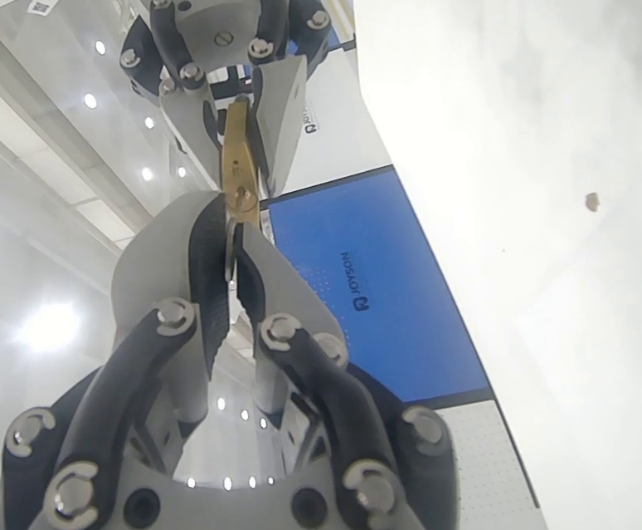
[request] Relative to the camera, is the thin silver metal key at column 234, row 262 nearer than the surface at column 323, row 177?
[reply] yes
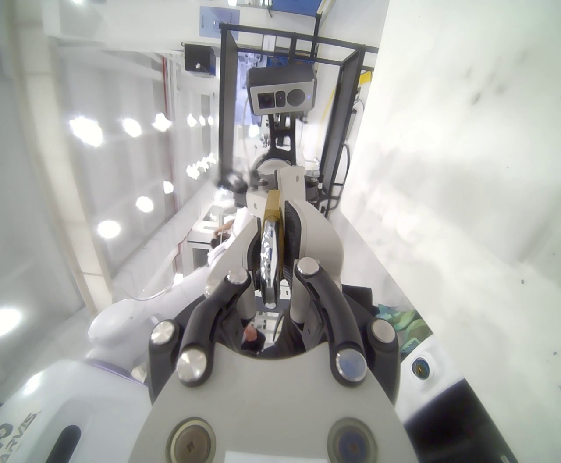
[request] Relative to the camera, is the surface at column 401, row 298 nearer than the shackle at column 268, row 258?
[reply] no
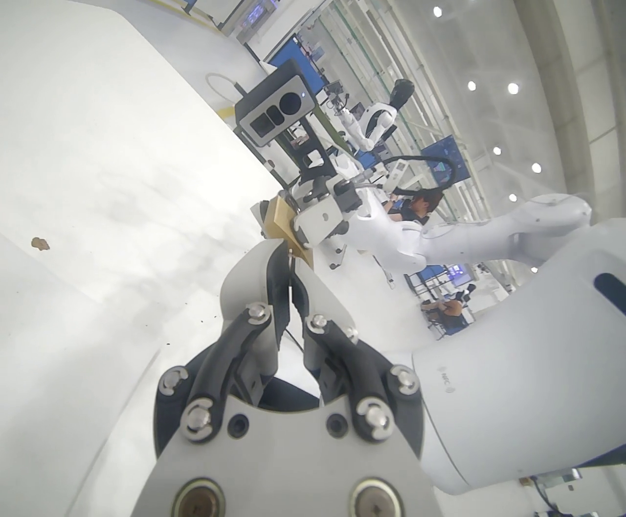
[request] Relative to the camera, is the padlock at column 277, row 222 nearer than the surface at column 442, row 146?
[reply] yes
